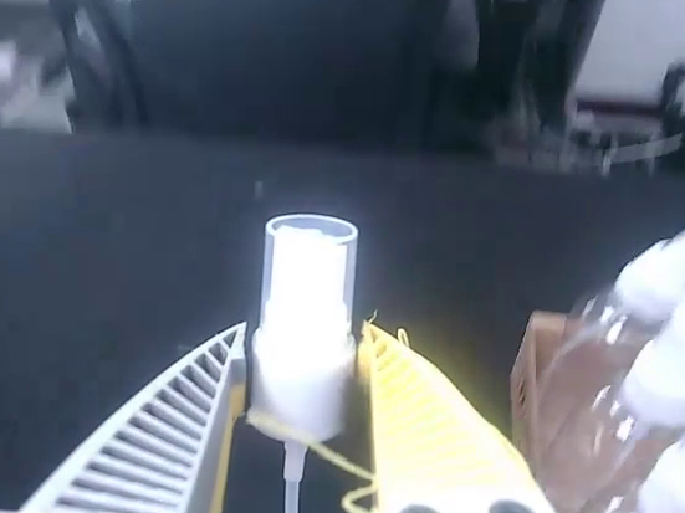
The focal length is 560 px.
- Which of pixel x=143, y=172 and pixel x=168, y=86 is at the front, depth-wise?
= pixel x=143, y=172
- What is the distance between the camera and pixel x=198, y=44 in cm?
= 67
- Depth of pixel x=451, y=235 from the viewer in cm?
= 44
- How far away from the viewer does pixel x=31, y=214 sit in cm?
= 46
